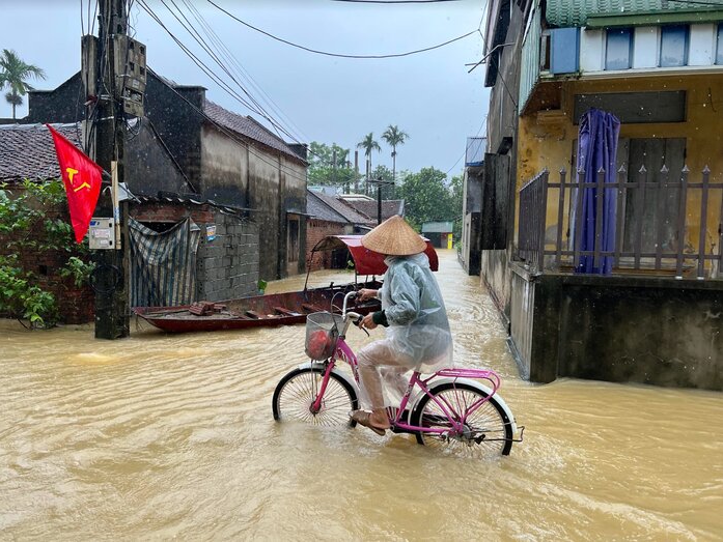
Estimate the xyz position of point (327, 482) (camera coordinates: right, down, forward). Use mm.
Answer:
(-228, 1406, 3568)

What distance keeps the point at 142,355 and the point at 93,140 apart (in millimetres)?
3617

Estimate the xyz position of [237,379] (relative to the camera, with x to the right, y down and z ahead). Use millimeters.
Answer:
(-1461, 1279, 6303)

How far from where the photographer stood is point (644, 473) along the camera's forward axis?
3766 millimetres

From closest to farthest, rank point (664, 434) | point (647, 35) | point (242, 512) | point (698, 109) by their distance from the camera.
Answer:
point (242, 512) → point (664, 434) → point (647, 35) → point (698, 109)

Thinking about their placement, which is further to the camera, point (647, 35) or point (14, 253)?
point (14, 253)

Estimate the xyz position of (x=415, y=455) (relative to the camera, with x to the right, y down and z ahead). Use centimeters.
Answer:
(40, 138, 400)

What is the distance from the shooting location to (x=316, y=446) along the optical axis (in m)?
4.16

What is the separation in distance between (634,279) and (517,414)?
6.41 feet

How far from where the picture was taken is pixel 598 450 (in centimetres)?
418

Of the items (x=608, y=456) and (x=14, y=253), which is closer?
(x=608, y=456)

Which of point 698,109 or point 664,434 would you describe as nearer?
point 664,434

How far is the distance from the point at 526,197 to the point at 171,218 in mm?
7619

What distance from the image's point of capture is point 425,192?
194 ft

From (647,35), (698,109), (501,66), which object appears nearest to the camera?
(647,35)

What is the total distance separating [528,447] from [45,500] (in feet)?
11.1

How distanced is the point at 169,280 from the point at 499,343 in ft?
21.8

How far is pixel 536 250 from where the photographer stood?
6135mm

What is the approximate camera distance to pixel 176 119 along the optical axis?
1671cm

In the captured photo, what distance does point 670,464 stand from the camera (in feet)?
12.9

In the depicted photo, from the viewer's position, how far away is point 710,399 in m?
5.33

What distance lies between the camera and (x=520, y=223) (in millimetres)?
7760

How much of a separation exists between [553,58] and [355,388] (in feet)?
15.7
